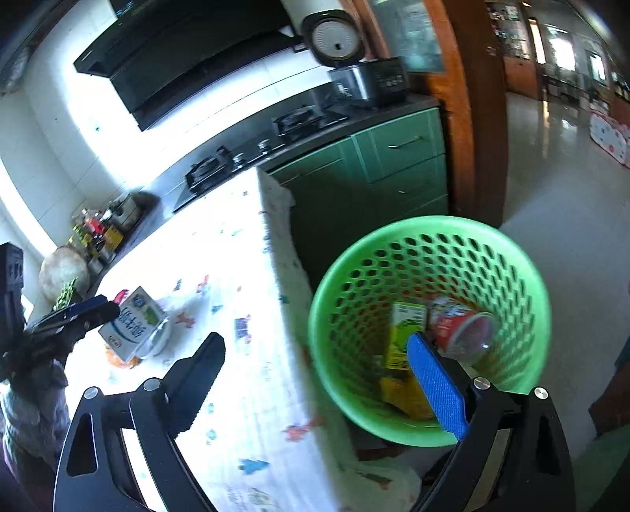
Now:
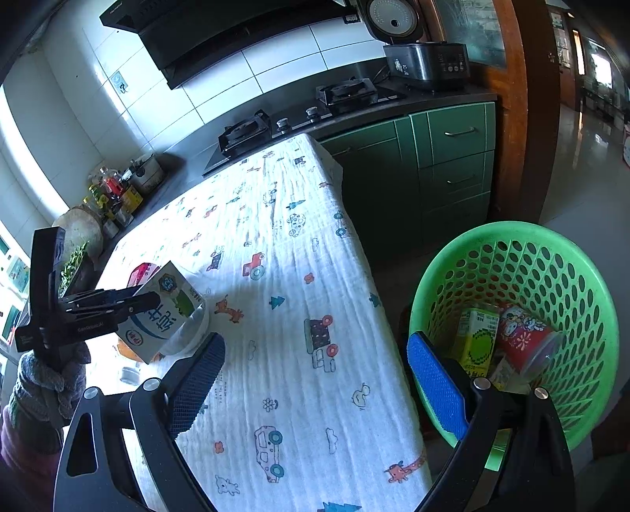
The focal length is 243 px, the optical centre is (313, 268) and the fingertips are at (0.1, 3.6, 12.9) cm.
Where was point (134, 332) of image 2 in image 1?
[114, 337]
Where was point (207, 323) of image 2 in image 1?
[170, 330]
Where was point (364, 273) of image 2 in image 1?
[278, 280]
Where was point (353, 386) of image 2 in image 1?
[261, 363]
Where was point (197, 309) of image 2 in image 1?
[164, 321]
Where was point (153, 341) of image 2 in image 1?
[129, 344]
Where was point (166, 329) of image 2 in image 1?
[138, 335]
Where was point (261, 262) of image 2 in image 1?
[208, 281]
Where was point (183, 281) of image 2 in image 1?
[150, 299]
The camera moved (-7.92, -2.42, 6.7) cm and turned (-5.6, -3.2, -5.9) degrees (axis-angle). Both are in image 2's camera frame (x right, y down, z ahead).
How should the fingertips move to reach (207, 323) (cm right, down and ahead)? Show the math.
Same point in image 1: (170, 330)
Lens distortion: too large to triangulate
Depth by eye ~ 26.6 cm
Right of the camera ~ -12.8 cm
Down from the camera ~ 6.5 cm
From the fingertips = (right, down, depth) - fingertips = (-12.8, 6.5, 26.6) - (0.1, 3.6, 12.9) = (-12.9, 2.9, 13.7) cm
Between the fingers? no
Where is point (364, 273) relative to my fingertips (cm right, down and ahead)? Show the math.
Same point in image 1: (278, 280)
Lens distortion: small
With the camera's turn undone = (278, 280) rotated by (5.6, 3.2, 5.9) degrees = (292, 253)
Disparity in x = 292 - 364 = -72 px
Pixels from centre = 292 - 313 = -21 px
Depth = (focal length * move right - pixels from centre * move ahead) / disparity = (243 * (-7.92) - (-21) * 6.7) / (-72) = (-1924.56 - (-140.7)) / (-72) = -1783.86 / (-72) = 24.8 cm
Right of the camera = (x - centre x) * depth / focal length = (364 - 313) * 24.8 / 243 = 5.2 cm
Down from the camera = (y - centre y) * depth / focal length = (273 - 268) * 24.8 / 243 = 0.5 cm
From the fingertips = (right, down, depth) - fingertips = (5.2, 0.5, 24.8) - (0.1, 3.6, 12.9) = (5.1, -3.1, 11.9) cm
Between the fingers? no
